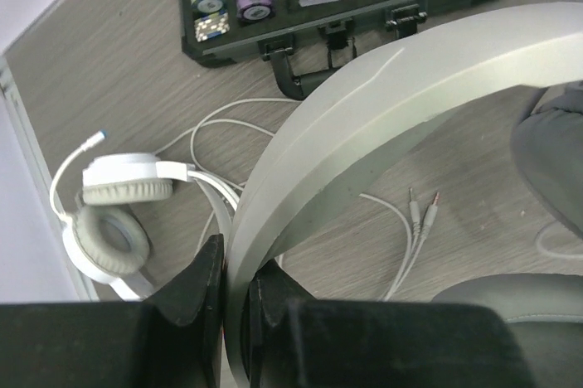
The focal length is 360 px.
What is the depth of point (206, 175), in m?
0.411
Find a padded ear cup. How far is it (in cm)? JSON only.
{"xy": [122, 263], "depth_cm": 40.6}
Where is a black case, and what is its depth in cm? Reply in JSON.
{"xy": [300, 26], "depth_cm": 34.7}
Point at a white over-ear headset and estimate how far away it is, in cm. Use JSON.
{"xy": [127, 178], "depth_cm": 38.2}
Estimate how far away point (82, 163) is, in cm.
51.9
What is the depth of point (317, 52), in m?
0.386
